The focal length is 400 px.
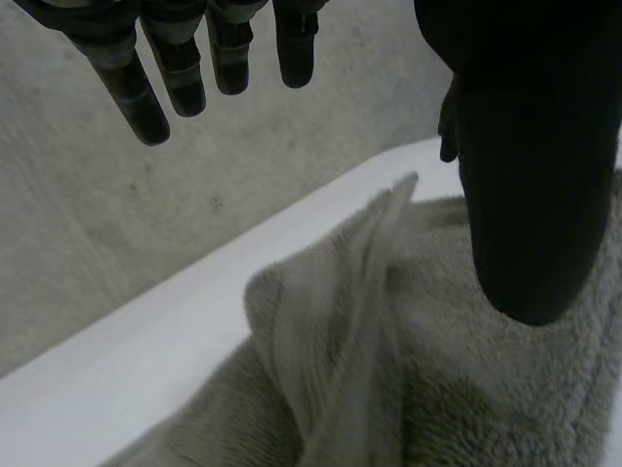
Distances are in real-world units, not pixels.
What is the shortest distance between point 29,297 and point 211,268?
0.795ft

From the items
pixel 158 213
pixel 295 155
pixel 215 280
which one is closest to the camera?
pixel 215 280

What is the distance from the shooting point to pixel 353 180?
0.772 m

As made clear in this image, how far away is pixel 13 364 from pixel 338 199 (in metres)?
0.517

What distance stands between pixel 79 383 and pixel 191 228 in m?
0.325

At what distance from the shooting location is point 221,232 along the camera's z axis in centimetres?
69.7

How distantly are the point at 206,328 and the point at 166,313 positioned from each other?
0.388ft

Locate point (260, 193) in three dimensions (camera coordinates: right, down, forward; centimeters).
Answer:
(-9.5, -7.6, 74.7)

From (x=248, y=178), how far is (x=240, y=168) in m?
0.024

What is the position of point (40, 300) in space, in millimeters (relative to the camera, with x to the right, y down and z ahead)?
(-371, 92, 534)

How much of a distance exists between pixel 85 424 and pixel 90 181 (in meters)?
0.385

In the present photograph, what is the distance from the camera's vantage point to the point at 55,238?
547mm

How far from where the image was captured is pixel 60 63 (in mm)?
555

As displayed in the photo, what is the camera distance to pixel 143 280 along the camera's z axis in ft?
2.020

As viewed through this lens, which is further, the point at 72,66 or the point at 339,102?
the point at 339,102

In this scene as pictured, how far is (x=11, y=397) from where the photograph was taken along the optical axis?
0.423 m

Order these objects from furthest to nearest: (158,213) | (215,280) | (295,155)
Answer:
(295,155) > (158,213) > (215,280)

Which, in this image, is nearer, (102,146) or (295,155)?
(102,146)

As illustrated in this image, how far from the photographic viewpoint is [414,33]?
1.037m

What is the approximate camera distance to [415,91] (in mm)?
1033

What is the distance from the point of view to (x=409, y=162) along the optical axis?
2.283 feet

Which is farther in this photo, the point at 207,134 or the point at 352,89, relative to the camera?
the point at 352,89

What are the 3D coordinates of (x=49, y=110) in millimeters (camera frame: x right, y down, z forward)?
(-364, -171, 546)
